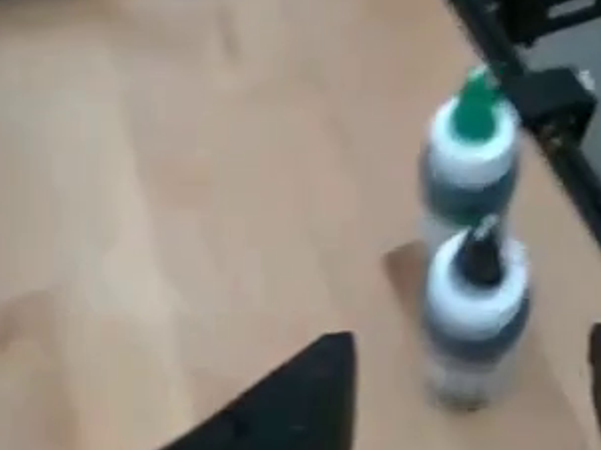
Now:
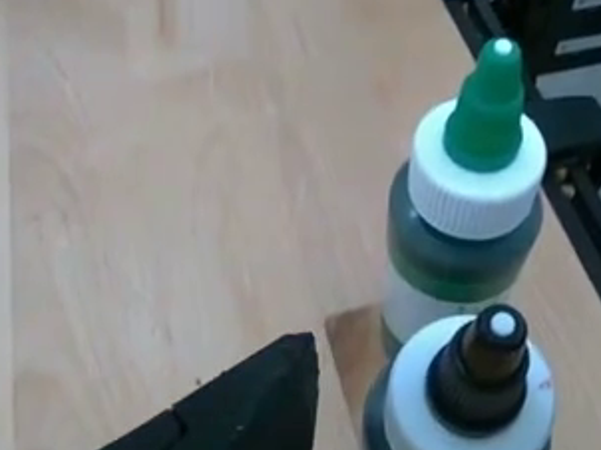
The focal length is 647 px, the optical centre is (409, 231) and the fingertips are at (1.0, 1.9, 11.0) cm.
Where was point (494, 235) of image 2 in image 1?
[486, 185]
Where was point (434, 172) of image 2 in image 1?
[445, 152]
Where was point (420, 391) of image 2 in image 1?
[451, 280]
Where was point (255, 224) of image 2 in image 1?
[322, 195]
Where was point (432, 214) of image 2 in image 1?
[446, 176]
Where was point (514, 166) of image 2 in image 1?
[495, 140]
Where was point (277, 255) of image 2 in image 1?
[341, 216]
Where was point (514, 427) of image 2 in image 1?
[505, 287]
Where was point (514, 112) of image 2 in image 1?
[490, 110]
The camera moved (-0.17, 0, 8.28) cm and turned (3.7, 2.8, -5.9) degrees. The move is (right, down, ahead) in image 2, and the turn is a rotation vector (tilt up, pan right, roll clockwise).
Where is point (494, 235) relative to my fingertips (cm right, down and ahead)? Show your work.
Match in image 1: (486, 185)
Lens distortion: small
Without the rotation = (486, 185) rotated by (-3.7, -2.8, 5.9) degrees = (456, 233)
Shift in x = 456 − 494 = -38 px
Pixels from centre = 456 − 409 = 47 px
Depth = (focal length × move right − pixels from centre × move ahead) ÷ shift = (647 × (-0.17) − 47 × 8.28) ÷ (-38) = (-109.99 − 389.16) ÷ (-38) = -499.15 ÷ (-38) = 13.1 cm
Right of the camera = (x − centre x) × depth ÷ focal length = (494 − 409) × 13.1 ÷ 647 = 1.7 cm
Down from the camera = (y − centre y) × depth ÷ focal length = (235 − 231) × 13.1 ÷ 647 = 0.1 cm
From the fingertips = (right, down, depth) − fingertips = (1.7, 0.1, 13.1) − (1.0, 1.9, 11.0) = (0.7, -1.8, 2.1) cm
Would closing now pinch that exact spot? no
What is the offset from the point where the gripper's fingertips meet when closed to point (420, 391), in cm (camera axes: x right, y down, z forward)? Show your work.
Match in image 1: (451, 280)
Lens distortion: small
Without the rotation = (451, 280) rotated by (-3.7, -2.8, 5.9) degrees = (412, 325)
Shift in y = 325 − 391 = -66 px
Pixels from centre = 325 − 231 = 94 px
Depth = (focal length × move down − pixels from centre × move ahead) ÷ shift = (647 × 0 − 94 × 8.28) ÷ (-66) = (0 − 778.32) ÷ (-66) = -778.32 ÷ (-66) = 11.8 cm
Right of the camera = (x − centre x) × depth ÷ focal length = (420 − 409) × 11.8 ÷ 647 = 0.2 cm
Down from the camera = (y − centre y) × depth ÷ focal length = (391 − 231) × 11.8 ÷ 647 = 2.9 cm
From the fingertips = (right, down, depth) − fingertips = (0.2, 2.9, 11.8) − (1.0, 1.9, 11.0) = (-0.8, 1.0, 0.8) cm
Would closing now pinch that exact spot? maybe
